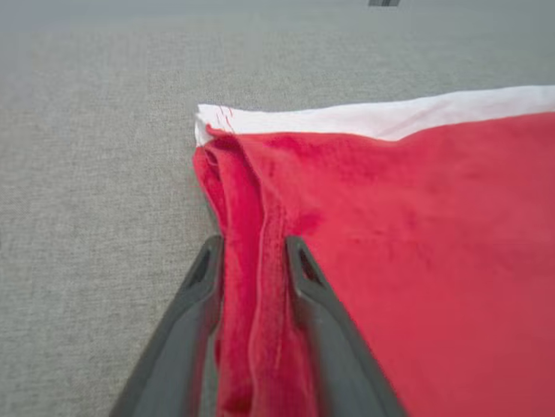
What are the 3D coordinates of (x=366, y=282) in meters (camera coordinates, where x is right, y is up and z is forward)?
(0.036, -0.030, 0.120)

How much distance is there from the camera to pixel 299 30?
0.257m

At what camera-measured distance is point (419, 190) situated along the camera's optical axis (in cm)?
14.5

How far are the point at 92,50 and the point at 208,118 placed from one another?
0.496 feet

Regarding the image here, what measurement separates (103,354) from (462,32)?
355mm

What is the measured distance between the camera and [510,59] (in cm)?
24.5

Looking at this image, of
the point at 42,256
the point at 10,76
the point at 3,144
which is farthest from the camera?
the point at 10,76

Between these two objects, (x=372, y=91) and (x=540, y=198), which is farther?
(x=372, y=91)

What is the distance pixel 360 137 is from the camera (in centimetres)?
15.9

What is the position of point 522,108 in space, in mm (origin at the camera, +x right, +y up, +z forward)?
(139, 57, 172)

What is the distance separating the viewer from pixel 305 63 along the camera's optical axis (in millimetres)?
221

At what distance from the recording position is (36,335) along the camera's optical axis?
10.6 centimetres

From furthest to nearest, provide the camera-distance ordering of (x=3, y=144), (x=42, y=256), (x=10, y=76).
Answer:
(x=10, y=76) > (x=3, y=144) > (x=42, y=256)

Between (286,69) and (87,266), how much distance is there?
0.178m

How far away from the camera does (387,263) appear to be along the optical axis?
125 millimetres

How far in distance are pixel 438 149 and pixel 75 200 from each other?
18.5cm

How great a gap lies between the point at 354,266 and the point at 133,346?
0.305ft

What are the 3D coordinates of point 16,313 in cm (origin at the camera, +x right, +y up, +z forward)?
(-10.7, -4.3, 11.0)

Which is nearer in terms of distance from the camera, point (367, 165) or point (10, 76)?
point (367, 165)

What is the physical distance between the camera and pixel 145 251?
0.128 m

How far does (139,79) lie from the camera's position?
202 millimetres

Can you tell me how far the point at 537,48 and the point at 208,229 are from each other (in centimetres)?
32.9

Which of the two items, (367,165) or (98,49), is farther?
(98,49)
